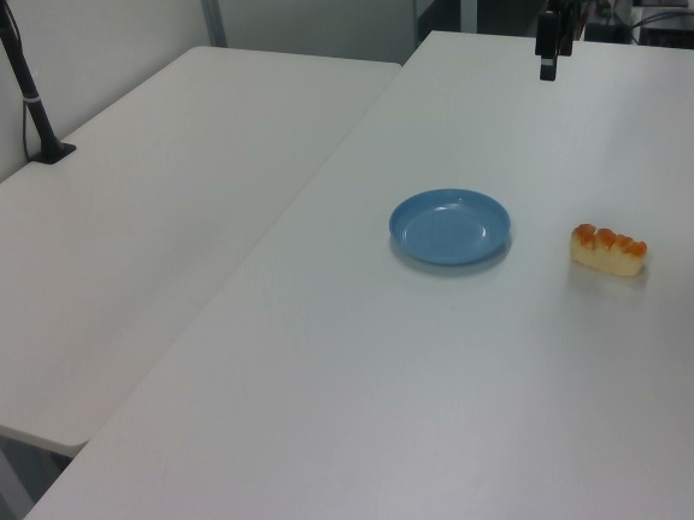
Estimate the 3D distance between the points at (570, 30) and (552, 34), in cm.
12.1
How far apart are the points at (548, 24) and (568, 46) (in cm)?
13.5
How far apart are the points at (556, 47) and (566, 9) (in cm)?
6.0
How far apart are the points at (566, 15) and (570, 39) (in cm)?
8.9
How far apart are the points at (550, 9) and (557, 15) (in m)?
0.032
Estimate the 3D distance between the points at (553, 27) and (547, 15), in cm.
1.8
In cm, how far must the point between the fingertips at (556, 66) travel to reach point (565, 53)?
4.4
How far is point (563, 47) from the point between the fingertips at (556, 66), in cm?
4.5
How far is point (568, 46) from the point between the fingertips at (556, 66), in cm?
4.6
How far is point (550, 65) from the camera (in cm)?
102.0
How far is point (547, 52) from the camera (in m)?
0.994
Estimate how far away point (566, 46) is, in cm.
109.9
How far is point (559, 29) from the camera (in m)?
1.017
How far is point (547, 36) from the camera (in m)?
0.983
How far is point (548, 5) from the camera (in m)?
0.994
